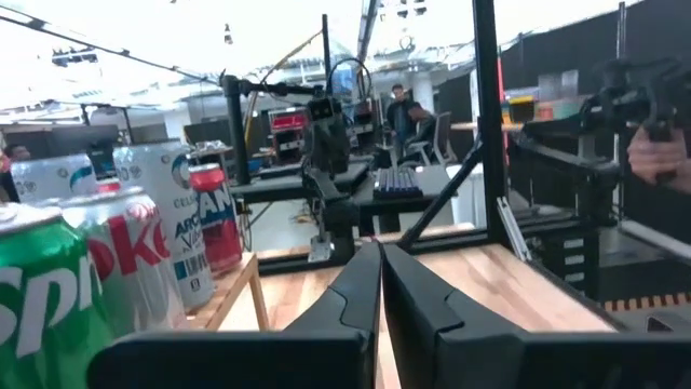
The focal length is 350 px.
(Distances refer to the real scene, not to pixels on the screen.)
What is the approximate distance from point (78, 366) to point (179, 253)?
0.136 meters

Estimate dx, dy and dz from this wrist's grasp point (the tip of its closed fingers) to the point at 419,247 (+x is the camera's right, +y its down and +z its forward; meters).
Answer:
(0.153, 0.097, 0.696)

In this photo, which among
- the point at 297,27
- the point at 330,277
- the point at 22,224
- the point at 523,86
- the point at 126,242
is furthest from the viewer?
the point at 297,27

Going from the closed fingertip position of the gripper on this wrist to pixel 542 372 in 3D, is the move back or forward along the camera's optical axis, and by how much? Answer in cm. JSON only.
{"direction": "back", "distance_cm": 7.4}

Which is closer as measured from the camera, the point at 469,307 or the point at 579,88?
the point at 469,307

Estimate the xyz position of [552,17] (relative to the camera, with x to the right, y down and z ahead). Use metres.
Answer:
(1.767, -1.556, 2.998)

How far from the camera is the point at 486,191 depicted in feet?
2.581

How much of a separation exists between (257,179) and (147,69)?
4258mm

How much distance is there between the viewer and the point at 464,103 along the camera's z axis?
4002mm

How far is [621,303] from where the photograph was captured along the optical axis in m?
1.966

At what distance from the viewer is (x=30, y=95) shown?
4.243 metres

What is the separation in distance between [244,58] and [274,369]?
529.2 cm

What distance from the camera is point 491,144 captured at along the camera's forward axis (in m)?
0.762

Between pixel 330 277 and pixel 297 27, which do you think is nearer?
pixel 330 277

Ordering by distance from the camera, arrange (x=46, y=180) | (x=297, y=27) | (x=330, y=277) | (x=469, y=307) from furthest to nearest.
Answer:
(x=297, y=27) > (x=330, y=277) > (x=46, y=180) > (x=469, y=307)

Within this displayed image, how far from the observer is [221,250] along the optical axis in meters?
0.389

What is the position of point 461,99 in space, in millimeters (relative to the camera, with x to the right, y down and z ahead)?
(1314, -1132, 4050)

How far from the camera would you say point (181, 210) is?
0.305 m

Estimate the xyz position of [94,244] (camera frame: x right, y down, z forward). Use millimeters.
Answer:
(-161, 30, 220)

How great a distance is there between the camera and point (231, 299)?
0.357 m

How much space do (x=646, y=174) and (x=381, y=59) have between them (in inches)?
168.38

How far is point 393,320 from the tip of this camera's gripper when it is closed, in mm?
25

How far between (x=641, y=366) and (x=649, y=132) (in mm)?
710

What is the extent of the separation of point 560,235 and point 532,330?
0.403 meters

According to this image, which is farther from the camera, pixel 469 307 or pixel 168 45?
pixel 168 45

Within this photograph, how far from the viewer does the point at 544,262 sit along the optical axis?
809 mm

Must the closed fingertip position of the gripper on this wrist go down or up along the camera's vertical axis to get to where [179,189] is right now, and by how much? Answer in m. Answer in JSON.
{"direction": "up", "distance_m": 0.026}
